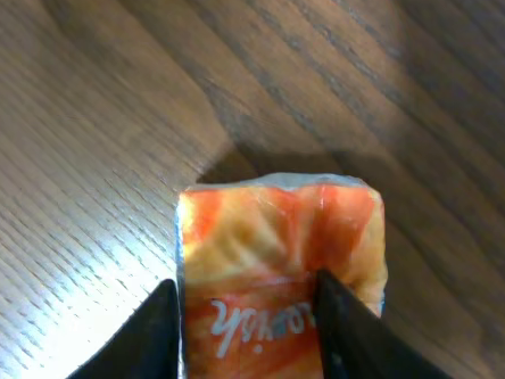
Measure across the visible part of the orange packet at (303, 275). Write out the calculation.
Actual size ≈ 5.0 cm
Endpoints: (180, 280), (385, 272)
Size in pixels = √((385 − 180)² + (280 − 272)²) = 205 px
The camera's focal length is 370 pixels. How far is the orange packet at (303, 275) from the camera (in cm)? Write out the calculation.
Distance from the camera = focal length × actual size / size in pixels = 370 × 5.0 / 205 = 9.0 cm
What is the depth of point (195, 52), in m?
0.117
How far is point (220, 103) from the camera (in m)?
0.116
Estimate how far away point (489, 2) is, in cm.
11.1
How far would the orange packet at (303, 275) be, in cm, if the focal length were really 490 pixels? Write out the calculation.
Distance from the camera = focal length × actual size / size in pixels = 490 × 5.0 / 205 = 12.0 cm
